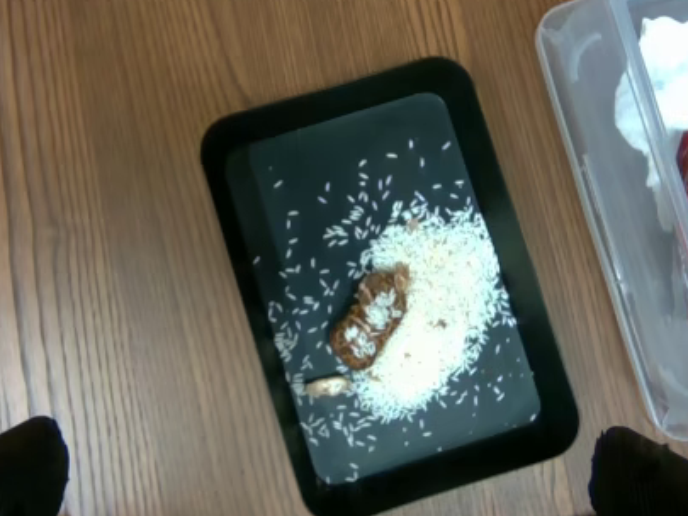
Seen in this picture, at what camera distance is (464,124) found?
39.1 cm

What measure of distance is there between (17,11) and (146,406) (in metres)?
0.303

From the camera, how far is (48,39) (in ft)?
1.295

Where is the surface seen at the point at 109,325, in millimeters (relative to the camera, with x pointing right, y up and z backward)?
(-166, -48, -386)

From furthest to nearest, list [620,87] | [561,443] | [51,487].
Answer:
1. [620,87]
2. [561,443]
3. [51,487]

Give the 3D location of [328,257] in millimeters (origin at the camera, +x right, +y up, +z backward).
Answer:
(-11, 0, -392)

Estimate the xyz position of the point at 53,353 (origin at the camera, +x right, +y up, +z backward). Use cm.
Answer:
(-20.5, -6.8, -38.4)

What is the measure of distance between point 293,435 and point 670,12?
0.406 metres

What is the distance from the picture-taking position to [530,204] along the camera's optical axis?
15.83 inches

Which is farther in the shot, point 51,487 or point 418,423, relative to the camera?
point 418,423

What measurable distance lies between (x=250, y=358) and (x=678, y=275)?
30.6cm

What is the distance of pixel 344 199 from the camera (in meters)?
0.395

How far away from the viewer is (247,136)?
38.8 centimetres

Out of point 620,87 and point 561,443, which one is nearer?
point 561,443

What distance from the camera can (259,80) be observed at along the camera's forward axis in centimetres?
39.9

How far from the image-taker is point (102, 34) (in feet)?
1.301

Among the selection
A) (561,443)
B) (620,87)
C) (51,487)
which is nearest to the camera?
(51,487)

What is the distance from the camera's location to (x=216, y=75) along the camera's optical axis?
0.398m

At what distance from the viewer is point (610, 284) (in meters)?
0.400

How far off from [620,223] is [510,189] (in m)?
0.082

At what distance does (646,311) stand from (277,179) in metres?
0.280

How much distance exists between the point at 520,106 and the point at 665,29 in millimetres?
111
